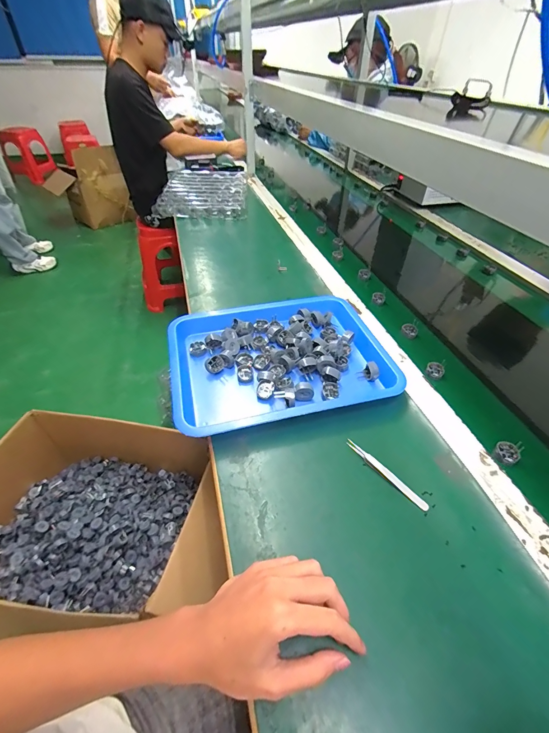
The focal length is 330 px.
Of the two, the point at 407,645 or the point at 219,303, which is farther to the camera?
the point at 219,303

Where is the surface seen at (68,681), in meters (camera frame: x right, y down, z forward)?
(-0.170, 0.260, 0.274)

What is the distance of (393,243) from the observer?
1.280 m

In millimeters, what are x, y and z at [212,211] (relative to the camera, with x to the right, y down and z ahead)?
(-194, -486, 1040)

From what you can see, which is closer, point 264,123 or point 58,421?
point 58,421

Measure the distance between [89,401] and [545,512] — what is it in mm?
1585

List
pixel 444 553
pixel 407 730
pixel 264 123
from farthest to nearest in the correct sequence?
pixel 264 123 > pixel 444 553 > pixel 407 730

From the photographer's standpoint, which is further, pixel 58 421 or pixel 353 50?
pixel 353 50

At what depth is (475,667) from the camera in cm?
28.2

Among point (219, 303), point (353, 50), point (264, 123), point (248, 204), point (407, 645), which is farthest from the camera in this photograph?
point (264, 123)

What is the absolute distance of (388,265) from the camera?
1336 millimetres

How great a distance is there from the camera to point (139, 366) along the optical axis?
5.292ft

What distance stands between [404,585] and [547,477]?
1.044 feet

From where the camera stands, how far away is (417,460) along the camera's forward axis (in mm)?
416

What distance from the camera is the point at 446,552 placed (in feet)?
1.124

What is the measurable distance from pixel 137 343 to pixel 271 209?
41.95 inches

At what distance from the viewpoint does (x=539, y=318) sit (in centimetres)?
112.2

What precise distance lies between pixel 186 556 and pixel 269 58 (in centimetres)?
256.7

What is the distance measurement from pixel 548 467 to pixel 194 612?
0.506 meters

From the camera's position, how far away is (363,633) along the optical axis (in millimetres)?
288

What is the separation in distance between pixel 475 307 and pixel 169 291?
5.181 feet

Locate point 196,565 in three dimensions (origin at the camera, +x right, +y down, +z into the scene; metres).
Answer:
(-0.143, 0.363, 0.607)

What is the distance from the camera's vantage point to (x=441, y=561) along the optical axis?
33.6cm
